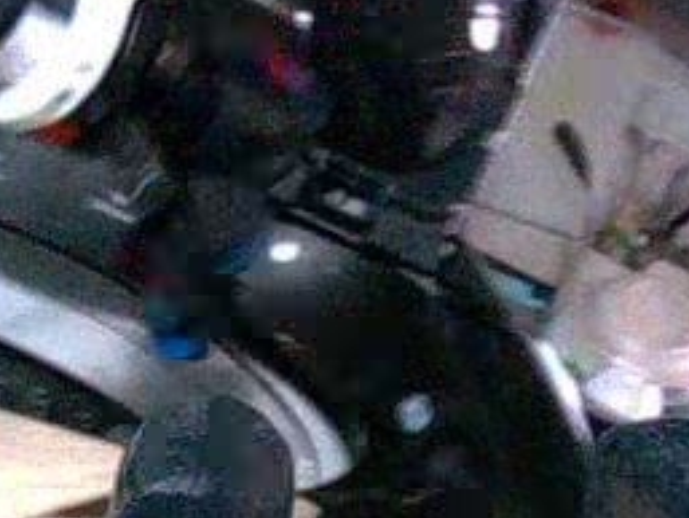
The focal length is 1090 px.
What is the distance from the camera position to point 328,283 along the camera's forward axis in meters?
0.61

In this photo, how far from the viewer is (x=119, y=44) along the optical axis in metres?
0.32

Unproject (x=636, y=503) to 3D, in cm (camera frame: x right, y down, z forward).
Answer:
(2.4, 2.0, 8.9)

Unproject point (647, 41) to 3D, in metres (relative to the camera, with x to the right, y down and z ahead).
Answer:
(0.296, -0.211, 1.079)

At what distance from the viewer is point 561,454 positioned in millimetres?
414

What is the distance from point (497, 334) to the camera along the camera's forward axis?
1.697ft

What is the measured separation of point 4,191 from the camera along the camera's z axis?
627 millimetres

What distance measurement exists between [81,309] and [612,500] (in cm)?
63.3

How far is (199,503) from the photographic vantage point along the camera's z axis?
0.254 feet

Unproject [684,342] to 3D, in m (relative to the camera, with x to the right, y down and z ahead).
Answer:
(0.309, 0.076, 0.980)

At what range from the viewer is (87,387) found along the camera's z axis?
2.391 feet

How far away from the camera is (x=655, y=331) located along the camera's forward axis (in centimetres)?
98.6

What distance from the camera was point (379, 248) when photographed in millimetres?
603
